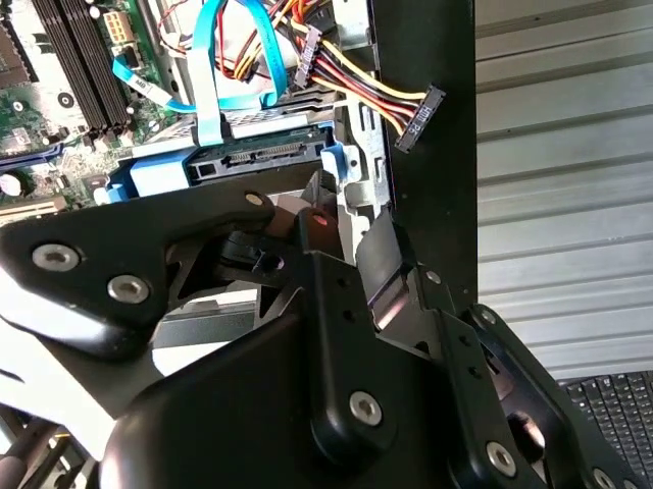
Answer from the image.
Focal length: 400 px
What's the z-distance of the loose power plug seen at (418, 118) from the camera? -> 14.2 centimeters.
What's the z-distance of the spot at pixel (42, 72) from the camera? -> 30.4 centimeters.
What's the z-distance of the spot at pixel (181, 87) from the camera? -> 31.3 centimeters.
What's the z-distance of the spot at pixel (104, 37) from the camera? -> 28.8 centimeters.
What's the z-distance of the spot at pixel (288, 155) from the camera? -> 18.9 centimeters.
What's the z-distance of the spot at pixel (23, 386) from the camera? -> 6.8 centimeters.
